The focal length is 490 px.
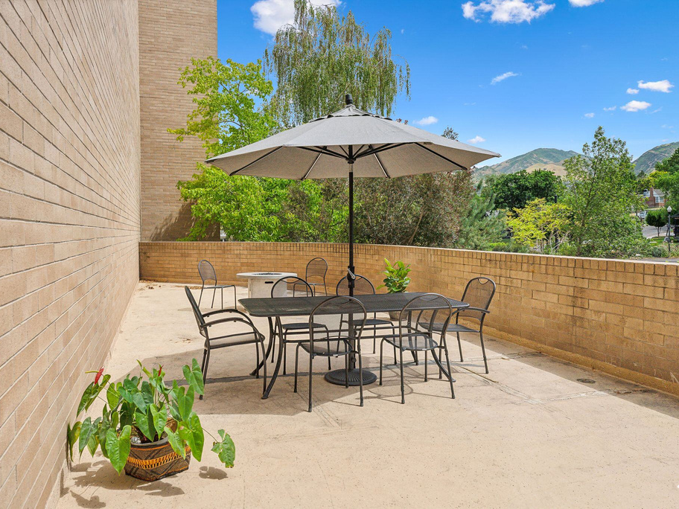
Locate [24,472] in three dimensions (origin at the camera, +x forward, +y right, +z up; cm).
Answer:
(182, -120, -83)

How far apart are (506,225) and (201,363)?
49.4 feet

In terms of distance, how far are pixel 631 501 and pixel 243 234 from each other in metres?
12.3

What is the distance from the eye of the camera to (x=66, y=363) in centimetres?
274

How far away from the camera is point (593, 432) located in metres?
3.47

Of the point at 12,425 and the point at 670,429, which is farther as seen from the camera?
the point at 670,429

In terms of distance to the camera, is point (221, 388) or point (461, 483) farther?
point (221, 388)

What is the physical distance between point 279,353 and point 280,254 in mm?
7911

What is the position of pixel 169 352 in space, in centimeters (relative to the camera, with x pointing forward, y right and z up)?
(568, -201, -115)

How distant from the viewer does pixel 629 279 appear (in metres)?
4.74

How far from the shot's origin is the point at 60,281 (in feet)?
8.52

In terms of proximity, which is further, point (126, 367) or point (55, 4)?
point (126, 367)

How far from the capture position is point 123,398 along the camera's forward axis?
2635 mm

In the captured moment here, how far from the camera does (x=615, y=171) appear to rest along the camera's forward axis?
46.4 ft

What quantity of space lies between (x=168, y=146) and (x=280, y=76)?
432cm

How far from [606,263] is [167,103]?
14663 mm

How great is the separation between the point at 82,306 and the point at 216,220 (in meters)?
11.2

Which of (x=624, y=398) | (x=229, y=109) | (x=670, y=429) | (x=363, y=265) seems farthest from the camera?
(x=229, y=109)

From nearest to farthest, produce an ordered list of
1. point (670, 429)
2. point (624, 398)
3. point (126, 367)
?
1. point (670, 429)
2. point (624, 398)
3. point (126, 367)

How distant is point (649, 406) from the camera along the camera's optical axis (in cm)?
401

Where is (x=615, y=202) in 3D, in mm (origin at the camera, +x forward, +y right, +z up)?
(13868, 7781, 1462)

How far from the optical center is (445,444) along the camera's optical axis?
10.7ft

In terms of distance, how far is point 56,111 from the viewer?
2571 mm
